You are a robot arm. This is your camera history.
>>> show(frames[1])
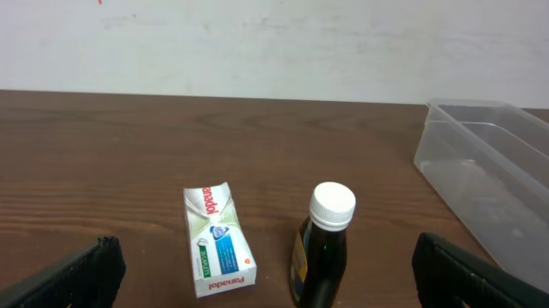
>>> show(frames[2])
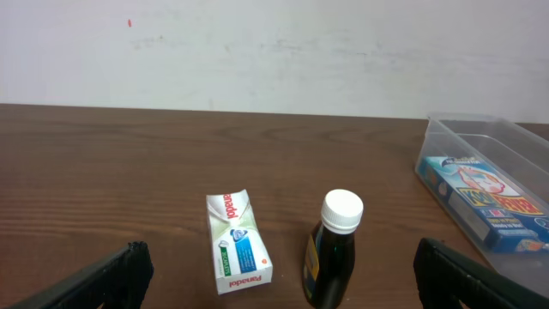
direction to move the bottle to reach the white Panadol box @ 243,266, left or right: left
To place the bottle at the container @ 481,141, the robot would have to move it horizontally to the right in the image.
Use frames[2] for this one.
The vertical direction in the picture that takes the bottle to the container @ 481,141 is up.
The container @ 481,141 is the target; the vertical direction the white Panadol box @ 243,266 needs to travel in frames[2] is up.
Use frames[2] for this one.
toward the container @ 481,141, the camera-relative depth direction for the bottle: farther
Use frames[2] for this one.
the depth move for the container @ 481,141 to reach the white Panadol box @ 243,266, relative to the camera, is closer
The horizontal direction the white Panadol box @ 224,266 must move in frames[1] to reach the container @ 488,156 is right.
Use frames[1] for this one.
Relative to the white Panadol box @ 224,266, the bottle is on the right in the image.
